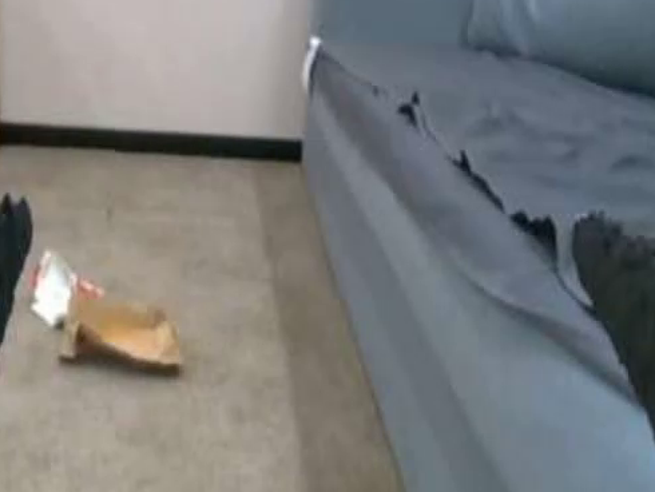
closer: pixel 278,413 or pixel 317,137: pixel 278,413
Euclidean pixel 316,158–pixel 189,90 (feet): 1.6
depth at pixel 189,90 (feet): 5.6
pixel 100,213 to pixel 312,333 depth separation (feet): 0.9
